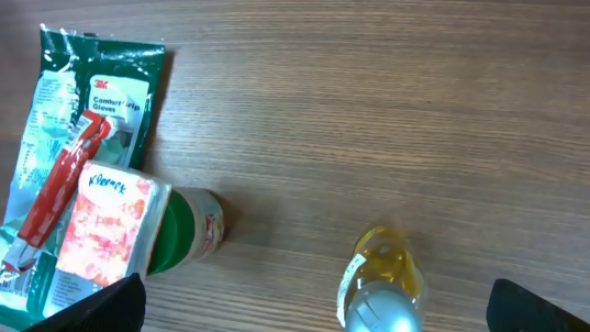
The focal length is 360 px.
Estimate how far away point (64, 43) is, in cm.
36.0
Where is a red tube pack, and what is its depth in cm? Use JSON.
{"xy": [89, 132], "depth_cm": 30.7}
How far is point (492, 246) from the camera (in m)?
0.29
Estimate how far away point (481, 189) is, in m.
0.29
